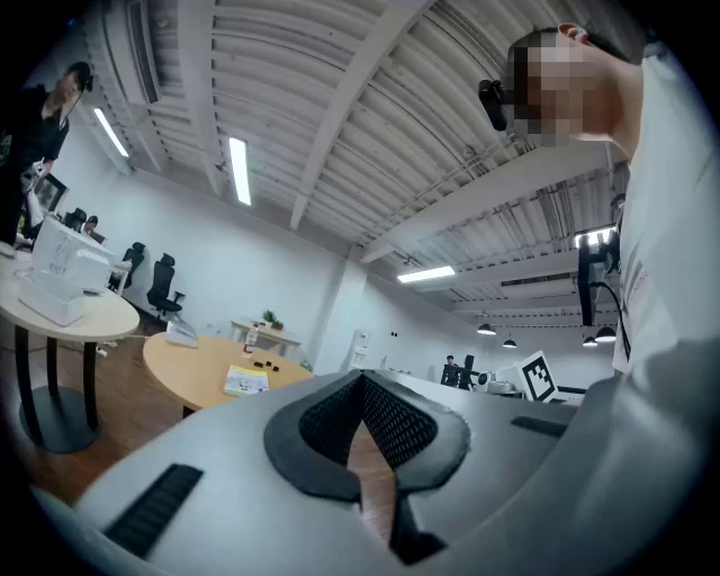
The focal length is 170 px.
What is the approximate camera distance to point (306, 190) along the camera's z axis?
6.979 feet

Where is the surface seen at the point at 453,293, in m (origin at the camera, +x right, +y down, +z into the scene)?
(2.767, 0.179, 4.694)

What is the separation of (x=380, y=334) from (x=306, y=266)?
2.361 metres

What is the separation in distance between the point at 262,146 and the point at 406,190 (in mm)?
2105

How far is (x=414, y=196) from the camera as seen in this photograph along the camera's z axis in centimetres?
207.0

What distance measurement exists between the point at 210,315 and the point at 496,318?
26.310ft

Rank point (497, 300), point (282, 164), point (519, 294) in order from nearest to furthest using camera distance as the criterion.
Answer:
1. point (282, 164)
2. point (519, 294)
3. point (497, 300)

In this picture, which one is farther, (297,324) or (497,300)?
(497,300)

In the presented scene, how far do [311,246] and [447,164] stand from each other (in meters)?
2.813

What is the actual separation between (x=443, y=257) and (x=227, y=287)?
13.623ft

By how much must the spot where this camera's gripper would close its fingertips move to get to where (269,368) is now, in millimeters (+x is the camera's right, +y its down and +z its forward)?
(-572, 449, 804)

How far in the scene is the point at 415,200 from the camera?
214.6cm

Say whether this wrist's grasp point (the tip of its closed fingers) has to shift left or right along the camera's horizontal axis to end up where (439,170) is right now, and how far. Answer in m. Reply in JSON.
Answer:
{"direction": "right", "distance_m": 0.876}

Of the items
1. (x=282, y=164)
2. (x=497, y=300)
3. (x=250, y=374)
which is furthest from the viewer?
(x=497, y=300)

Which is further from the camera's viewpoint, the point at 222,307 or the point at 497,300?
the point at 497,300

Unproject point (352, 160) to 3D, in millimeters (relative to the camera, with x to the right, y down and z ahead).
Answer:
(-103, -1571, 1814)

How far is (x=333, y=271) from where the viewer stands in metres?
3.635

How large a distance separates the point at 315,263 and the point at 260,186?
6.106ft

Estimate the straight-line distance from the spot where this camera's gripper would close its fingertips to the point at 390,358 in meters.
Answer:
4.439

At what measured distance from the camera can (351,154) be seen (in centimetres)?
173.5

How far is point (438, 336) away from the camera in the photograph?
499.2cm

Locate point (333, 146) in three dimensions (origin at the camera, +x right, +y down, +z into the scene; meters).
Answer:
(-0.326, -1.670, 1.667)

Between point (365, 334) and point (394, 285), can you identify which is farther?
point (394, 285)

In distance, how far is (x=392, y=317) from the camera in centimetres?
424.4

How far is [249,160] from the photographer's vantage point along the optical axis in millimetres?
2013

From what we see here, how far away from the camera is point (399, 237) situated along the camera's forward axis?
2552mm

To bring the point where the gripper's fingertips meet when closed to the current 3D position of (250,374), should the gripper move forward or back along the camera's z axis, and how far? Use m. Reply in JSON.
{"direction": "forward", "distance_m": 0.587}
